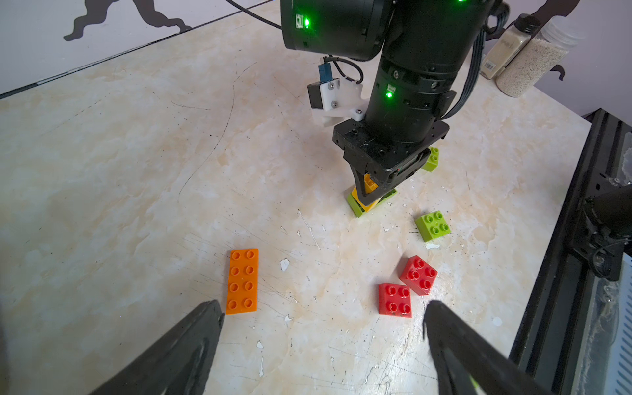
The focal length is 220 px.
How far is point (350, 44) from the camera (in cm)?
14.1
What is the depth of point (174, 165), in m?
0.308
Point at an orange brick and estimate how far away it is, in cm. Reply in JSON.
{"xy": [244, 258], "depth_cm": 25.9}
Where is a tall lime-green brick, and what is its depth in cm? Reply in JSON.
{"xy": [433, 228], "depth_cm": 29.6}
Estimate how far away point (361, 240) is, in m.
0.299
